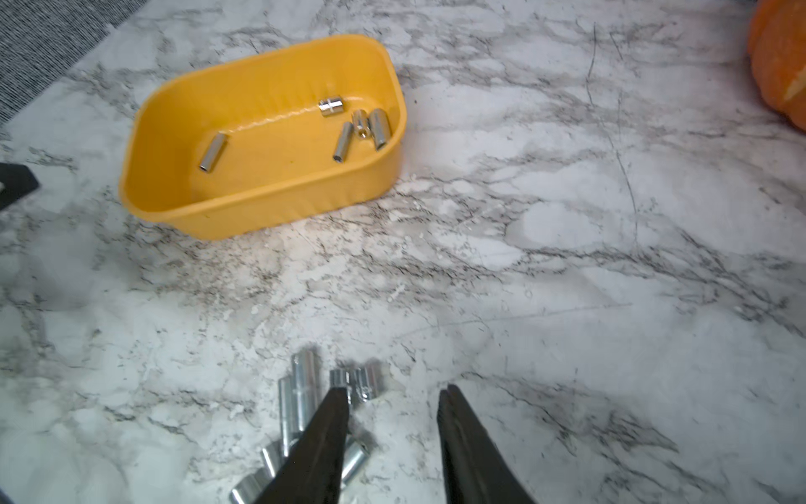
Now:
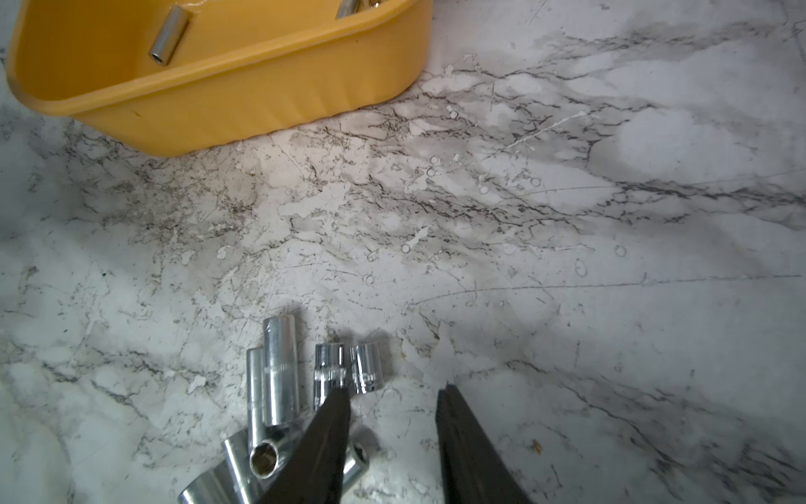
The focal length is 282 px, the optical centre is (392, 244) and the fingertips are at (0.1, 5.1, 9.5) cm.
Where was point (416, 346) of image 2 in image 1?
[400, 368]
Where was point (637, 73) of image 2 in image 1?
[531, 179]
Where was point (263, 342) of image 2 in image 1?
[290, 372]
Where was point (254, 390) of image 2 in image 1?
[285, 408]
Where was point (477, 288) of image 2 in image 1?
[439, 324]
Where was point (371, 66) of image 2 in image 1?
[364, 182]
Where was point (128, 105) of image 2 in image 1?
[204, 213]
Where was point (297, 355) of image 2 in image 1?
[315, 381]
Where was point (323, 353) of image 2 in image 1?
[335, 375]
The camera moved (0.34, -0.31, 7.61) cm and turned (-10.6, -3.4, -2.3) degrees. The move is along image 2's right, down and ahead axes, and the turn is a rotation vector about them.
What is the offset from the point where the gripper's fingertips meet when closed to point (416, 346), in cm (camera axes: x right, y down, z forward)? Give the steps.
Match in image 1: (400, 368)
Lens distortion: small, but non-square pixels can throw off triangulation
Estimated depth ≈ 14.8 cm
Right of the camera ≈ 1.2 cm
Down from the camera ≈ 5.0 cm
Offset = (right, down, depth) - fingertips = (1.2, 5.0, 14.8) - (0.1, 5.1, 9.5) = (1.1, -0.1, 5.3) cm
Between the fingers? no
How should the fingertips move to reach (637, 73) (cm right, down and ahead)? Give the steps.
Match in image 1: (531, 179)
Lens distortion: small
Corrected for the turn = (531, 179) rotated by (10.6, 3.4, 2.3) degrees = (566, 124)
Shift in x = 566 - 637 = -71 px
Pixels from centre = 566 - 392 = 174 px
Depth = (focal length × move right - pixels from centre × move ahead) / shift = (282 × 0.34 - 174 × 7.61) / (-71) = (95.88 - 1324.14) / (-71) = -1228.26 / (-71) = 17.3 cm
Right of the camera ≈ 15.1 cm
Down from the camera ≈ -9.8 cm
Offset = (right, down, depth) - fingertips = (15.1, -9.8, 17.3) - (0.1, 5.1, 9.5) = (15.0, -14.9, 7.8) cm
Between the fingers? no
